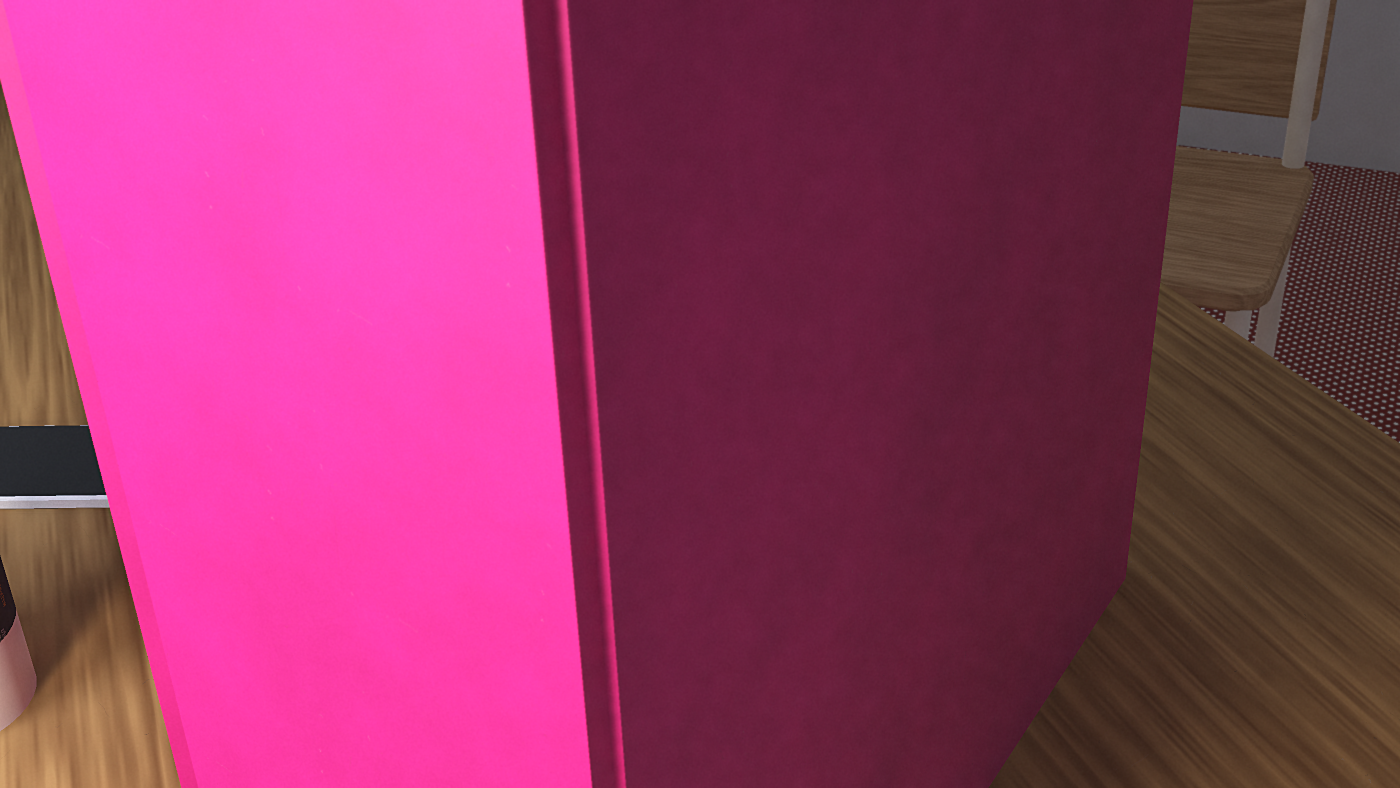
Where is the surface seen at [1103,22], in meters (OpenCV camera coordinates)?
(0.139, -0.128, 0.565)

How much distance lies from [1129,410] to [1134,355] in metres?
0.028

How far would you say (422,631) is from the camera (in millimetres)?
398

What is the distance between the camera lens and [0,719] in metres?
0.724

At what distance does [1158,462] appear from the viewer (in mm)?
884

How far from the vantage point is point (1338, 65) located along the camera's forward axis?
3232 mm

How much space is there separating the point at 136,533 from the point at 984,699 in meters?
0.336

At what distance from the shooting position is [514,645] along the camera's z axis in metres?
0.380

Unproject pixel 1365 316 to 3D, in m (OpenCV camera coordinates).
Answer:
(1.116, -0.130, 2.754)

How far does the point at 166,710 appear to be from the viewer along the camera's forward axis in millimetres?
494

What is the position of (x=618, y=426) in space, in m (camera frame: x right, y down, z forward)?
(-0.017, 0.007, 0.353)

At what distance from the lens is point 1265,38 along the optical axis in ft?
6.854

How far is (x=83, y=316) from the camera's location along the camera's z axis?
41.6 centimetres

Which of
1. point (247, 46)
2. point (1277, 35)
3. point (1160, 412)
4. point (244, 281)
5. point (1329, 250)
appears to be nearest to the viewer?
point (247, 46)

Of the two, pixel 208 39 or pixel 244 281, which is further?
pixel 244 281

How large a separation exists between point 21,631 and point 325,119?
1.616 ft

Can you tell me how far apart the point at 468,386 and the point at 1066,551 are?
0.403 meters

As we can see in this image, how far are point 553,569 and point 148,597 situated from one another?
0.170 metres

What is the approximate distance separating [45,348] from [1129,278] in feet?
2.291

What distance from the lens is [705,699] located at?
42.3 centimetres

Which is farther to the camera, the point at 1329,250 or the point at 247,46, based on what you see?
the point at 1329,250

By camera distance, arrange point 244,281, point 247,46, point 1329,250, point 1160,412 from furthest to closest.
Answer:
point 1329,250 > point 1160,412 > point 244,281 > point 247,46
